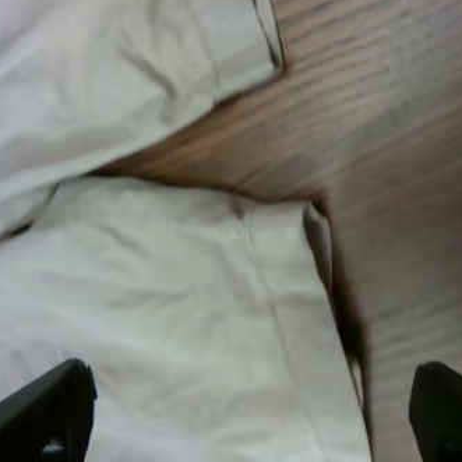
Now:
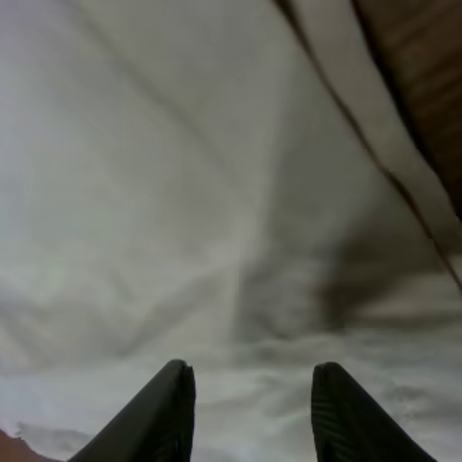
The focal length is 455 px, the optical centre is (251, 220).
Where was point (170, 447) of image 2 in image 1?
on the gripper
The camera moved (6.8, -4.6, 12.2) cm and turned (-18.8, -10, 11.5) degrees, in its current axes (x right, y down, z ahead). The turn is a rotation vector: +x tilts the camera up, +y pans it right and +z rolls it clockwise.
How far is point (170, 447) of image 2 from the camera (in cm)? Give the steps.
Match in image 1: it moves with the camera, so can't triangulate
Depth by eye ≈ 8.0 cm
